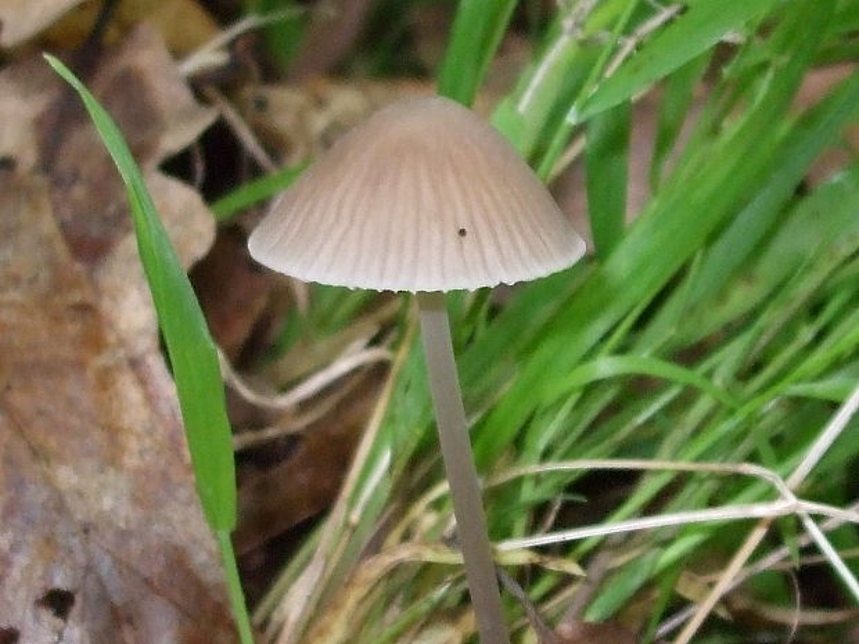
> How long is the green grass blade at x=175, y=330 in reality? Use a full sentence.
In real life, the green grass blade at x=175, y=330 is about 1.7 inches long.
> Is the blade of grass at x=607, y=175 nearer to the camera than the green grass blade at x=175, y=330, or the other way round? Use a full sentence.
Comparing the green grass blade at x=175, y=330 and the blade of grass at x=607, y=175, the smaller distance from the camera belongs to the green grass blade.
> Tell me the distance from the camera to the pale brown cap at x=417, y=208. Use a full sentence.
The pale brown cap at x=417, y=208 sits 5.0 inches from the camera.
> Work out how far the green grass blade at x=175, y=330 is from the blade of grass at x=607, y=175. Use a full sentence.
Measured point to point, the green grass blade at x=175, y=330 and the blade of grass at x=607, y=175 are 2.0 inches apart.
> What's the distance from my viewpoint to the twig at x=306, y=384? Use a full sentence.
The range from the camera to the twig at x=306, y=384 is 6.7 inches.
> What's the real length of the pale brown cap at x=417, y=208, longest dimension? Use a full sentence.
End to end, the pale brown cap at x=417, y=208 spans about 1.0 inches.
